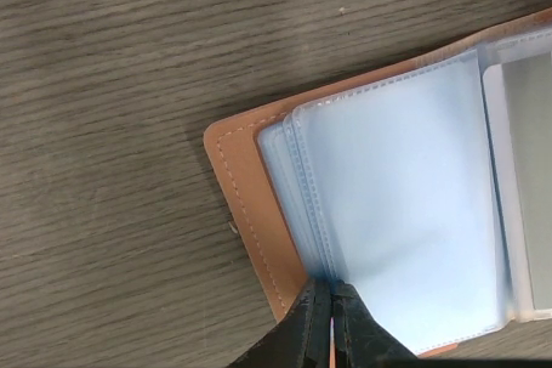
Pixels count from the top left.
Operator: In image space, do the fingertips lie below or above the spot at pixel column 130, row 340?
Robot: Above
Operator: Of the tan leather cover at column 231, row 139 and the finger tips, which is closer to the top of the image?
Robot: The tan leather cover at column 231, row 139
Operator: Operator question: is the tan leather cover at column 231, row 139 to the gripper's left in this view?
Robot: Yes
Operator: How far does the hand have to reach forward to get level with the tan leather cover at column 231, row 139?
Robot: About 0.7 in
